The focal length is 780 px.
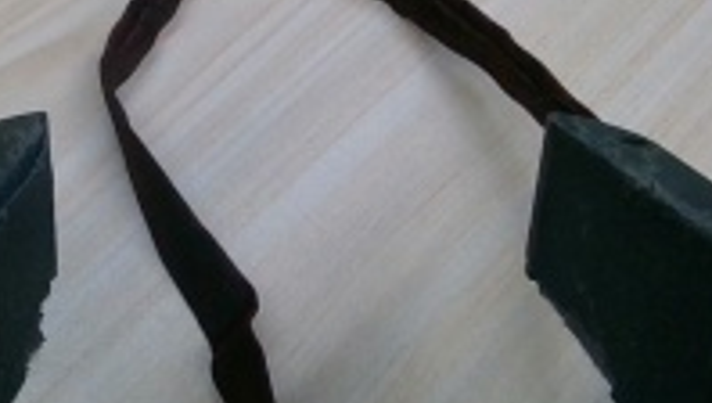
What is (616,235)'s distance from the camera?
92 millimetres

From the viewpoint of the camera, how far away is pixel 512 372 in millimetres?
162

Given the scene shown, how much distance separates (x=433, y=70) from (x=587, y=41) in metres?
0.041

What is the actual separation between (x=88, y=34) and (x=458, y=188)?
97mm

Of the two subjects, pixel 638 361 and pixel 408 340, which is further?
pixel 408 340

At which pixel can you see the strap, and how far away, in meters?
(221,282), 0.161 meters

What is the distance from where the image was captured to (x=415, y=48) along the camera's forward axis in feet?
0.642

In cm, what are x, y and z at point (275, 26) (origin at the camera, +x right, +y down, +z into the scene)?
(-2.1, -4.4, 19.4)

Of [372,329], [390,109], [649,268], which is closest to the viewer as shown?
[649,268]

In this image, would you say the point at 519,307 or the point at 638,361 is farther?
the point at 519,307

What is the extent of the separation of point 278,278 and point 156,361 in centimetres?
3.0

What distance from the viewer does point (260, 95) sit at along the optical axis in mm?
184

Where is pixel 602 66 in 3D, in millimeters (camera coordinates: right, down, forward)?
(59, -33, 200)

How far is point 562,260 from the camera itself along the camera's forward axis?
0.102 metres

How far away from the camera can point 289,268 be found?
16.6cm

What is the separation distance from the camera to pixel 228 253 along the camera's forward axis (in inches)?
6.51

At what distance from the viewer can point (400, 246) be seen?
0.171 meters

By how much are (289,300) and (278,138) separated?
0.127 ft
